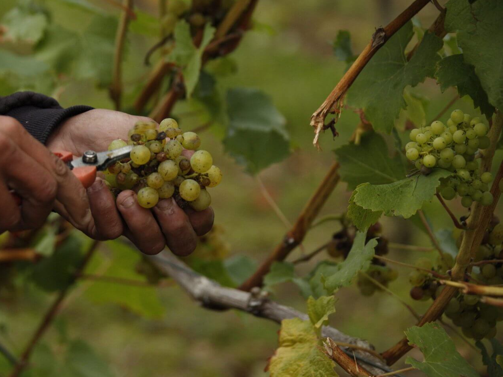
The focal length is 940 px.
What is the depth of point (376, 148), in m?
0.98
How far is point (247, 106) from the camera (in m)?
1.28
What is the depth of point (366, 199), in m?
0.84
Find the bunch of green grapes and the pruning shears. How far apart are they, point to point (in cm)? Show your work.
Bunch of green grapes: pixel (164, 166), depth ≈ 87.8 cm
Pruning shears: pixel (88, 163), depth ≈ 88.0 cm
Offset in the image plane ≈ 7.1 cm
Depth offset = 88.0 - 87.8 = 0.2 cm
Total distance = sqrt(offset in the image plane^2 + depth offset^2) = sqrt(7.1^2 + 0.2^2) = 7.1 cm
